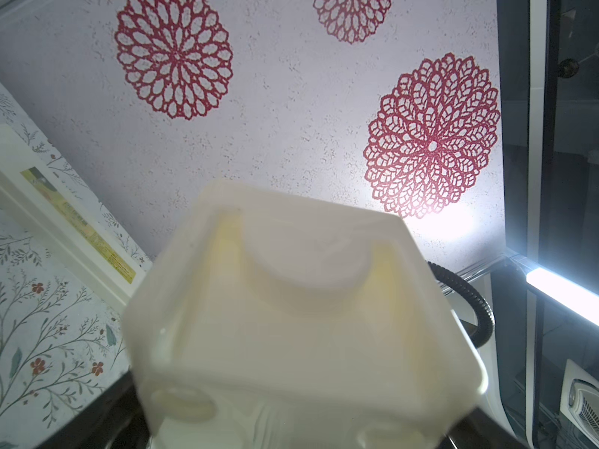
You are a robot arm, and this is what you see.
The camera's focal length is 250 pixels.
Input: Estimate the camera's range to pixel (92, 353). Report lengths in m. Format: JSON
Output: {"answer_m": 0.35}
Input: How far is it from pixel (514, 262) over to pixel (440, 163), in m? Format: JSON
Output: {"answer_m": 0.44}
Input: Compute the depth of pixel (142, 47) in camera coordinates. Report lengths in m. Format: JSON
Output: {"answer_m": 0.45}
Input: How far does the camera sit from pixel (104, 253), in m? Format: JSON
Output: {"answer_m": 0.47}
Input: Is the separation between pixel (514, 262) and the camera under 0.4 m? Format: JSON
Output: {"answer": false}
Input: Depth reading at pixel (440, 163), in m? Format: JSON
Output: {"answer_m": 0.69}
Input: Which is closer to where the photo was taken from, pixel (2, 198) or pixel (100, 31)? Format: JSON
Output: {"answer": "pixel (2, 198)"}
